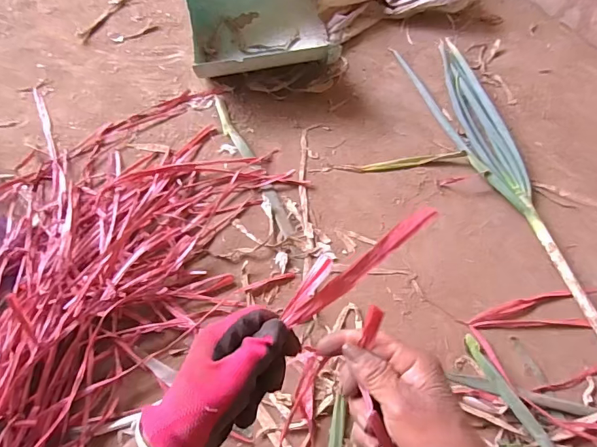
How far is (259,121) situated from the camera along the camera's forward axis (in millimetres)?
1036

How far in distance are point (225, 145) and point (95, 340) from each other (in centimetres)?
50.1

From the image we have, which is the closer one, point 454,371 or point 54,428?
point 54,428

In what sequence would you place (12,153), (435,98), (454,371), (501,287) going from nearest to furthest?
(454,371)
(501,287)
(12,153)
(435,98)

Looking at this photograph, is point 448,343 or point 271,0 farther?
point 271,0

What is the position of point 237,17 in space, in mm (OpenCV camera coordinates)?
(-163, -546, 1127)

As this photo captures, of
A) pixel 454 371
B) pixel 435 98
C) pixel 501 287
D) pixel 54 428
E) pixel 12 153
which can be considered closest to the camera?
pixel 54 428

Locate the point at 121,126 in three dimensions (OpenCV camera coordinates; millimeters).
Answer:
(-423, -232, 1009)

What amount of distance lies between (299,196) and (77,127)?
55.9 cm

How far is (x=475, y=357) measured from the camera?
0.771 m

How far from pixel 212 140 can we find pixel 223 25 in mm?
349

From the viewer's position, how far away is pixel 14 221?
0.846m

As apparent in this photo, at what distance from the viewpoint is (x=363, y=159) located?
3.254 ft

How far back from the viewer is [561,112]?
42.63 inches

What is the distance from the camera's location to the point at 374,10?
4.027 feet

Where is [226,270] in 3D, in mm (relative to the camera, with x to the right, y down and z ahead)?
(-143, 94, 839)

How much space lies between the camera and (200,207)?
911 millimetres

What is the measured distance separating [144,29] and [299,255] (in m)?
0.822

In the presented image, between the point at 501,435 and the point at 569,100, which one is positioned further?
the point at 569,100

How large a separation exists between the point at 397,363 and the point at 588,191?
0.905 metres

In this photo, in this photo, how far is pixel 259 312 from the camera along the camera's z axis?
0.339 m

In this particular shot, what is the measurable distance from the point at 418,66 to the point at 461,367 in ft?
2.580

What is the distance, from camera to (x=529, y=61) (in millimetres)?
1168
